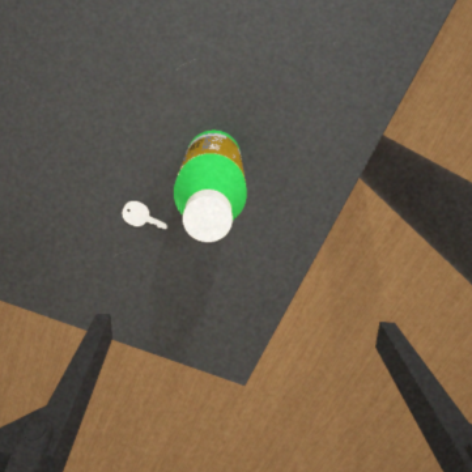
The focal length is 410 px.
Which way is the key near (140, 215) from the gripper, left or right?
Left
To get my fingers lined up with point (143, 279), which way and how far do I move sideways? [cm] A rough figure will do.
Left 9 cm
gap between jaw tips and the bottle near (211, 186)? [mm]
~132 mm
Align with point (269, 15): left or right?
Right
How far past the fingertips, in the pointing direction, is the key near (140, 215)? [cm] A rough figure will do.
~26 cm
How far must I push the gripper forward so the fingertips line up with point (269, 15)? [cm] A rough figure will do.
~26 cm
